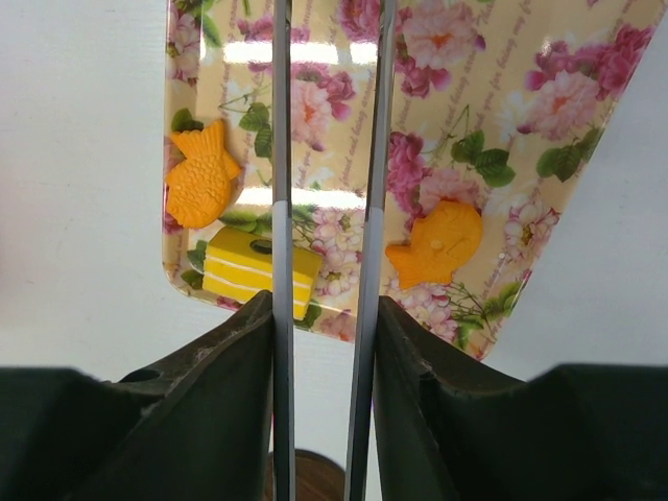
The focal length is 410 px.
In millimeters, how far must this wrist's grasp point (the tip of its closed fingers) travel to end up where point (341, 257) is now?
103

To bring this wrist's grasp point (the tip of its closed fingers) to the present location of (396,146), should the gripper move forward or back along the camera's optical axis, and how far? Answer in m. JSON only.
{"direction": "forward", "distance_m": 0.066}

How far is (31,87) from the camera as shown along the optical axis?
0.24 meters

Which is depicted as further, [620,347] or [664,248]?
[620,347]

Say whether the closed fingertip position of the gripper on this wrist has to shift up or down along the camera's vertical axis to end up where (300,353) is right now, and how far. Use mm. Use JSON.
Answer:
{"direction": "down", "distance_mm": 57}

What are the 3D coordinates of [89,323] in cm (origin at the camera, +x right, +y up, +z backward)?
(-18.8, -5.9, -31.5)

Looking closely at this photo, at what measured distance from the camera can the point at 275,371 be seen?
11.3cm

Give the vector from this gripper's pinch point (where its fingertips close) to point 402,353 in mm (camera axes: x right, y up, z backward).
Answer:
(17, -4, 63)

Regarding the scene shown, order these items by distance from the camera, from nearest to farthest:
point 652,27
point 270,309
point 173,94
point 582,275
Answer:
1. point 270,309
2. point 652,27
3. point 173,94
4. point 582,275

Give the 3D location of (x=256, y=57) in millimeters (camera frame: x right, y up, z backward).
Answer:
(-38, 97, -208)

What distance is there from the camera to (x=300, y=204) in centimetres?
23.9

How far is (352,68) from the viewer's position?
0.20 m

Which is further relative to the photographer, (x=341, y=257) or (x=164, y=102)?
(x=341, y=257)

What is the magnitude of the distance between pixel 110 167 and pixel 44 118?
1.83 inches

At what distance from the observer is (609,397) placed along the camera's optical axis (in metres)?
0.03

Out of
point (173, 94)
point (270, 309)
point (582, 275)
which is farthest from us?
point (582, 275)

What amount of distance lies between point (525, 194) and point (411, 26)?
0.10 metres

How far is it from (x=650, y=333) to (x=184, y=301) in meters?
0.30

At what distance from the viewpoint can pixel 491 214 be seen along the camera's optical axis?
0.23 meters

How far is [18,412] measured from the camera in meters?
0.03

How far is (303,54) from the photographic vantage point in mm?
204

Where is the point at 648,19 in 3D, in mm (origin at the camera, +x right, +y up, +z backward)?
(133, 95, -170)

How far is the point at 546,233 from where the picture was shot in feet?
0.70

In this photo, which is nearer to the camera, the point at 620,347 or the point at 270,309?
the point at 270,309

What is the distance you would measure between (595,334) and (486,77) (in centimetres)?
17.1

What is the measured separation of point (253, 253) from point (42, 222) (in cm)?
16.3

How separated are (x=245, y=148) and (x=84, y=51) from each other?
10.3 cm
